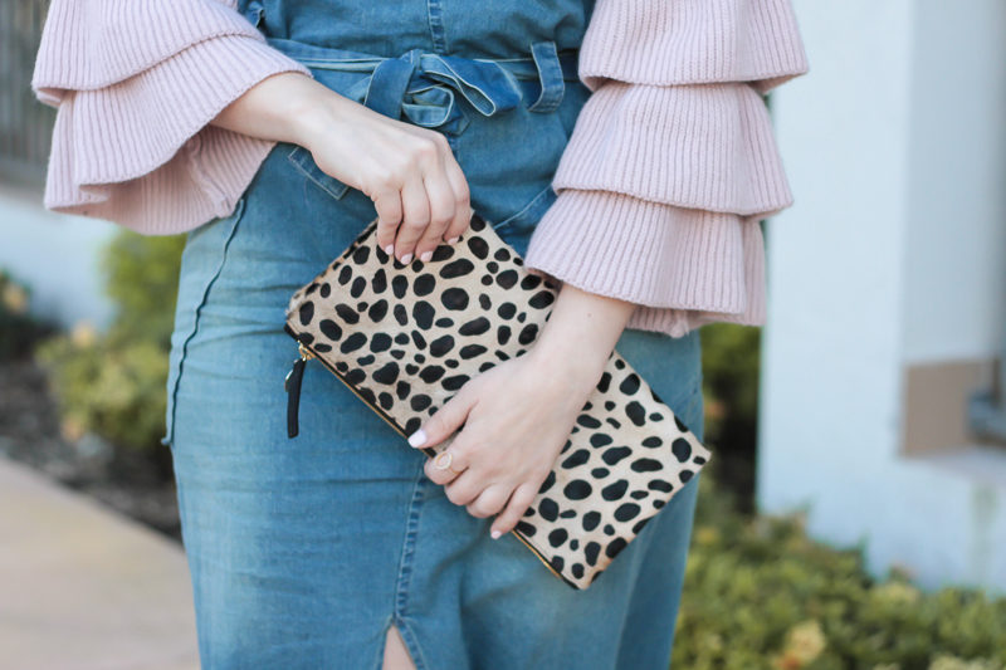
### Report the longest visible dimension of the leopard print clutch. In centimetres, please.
32 cm.

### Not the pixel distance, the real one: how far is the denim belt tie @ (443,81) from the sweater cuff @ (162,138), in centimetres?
22 cm.

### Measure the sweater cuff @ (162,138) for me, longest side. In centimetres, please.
22 cm.

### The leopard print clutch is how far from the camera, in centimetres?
134 cm.

